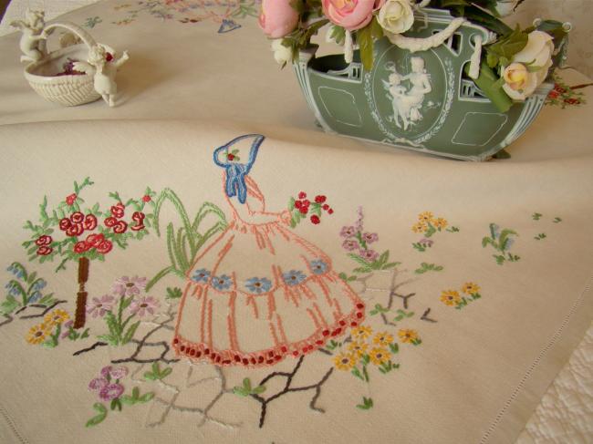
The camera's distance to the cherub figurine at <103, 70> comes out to 641 millimeters.
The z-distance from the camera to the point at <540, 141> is 618 millimeters.
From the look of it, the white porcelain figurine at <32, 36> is 655 millimeters from the camera.
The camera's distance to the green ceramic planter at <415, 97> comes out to 551 millimeters.
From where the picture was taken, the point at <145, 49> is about 789 millimeters away.
